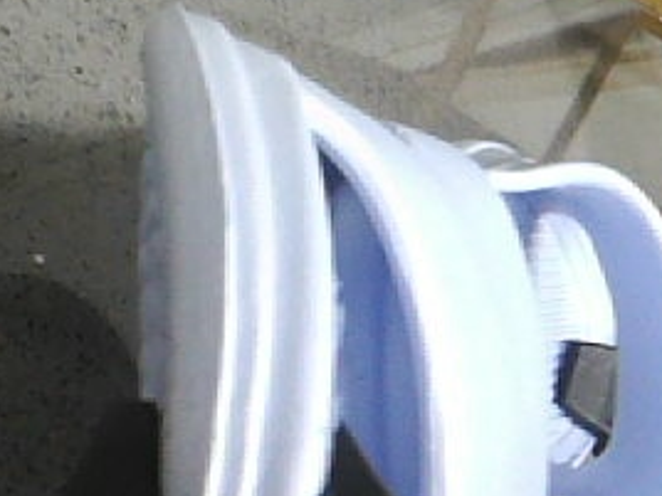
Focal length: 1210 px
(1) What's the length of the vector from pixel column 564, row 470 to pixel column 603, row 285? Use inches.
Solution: 2.2 inches or so.
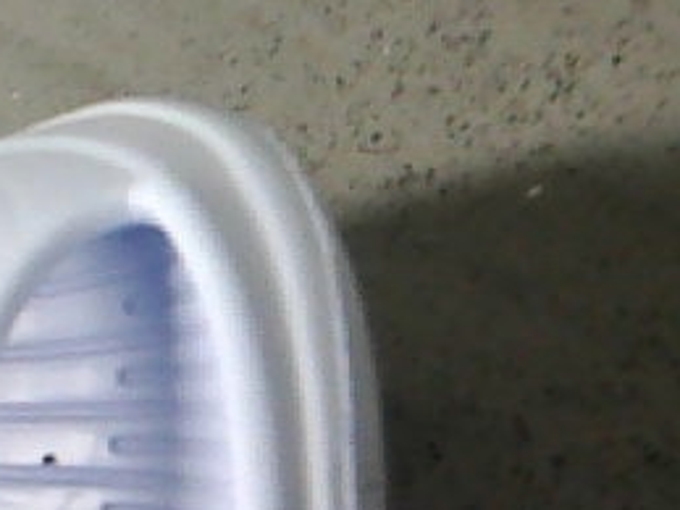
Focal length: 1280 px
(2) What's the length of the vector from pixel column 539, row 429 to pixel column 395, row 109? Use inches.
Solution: 3.6 inches or so.
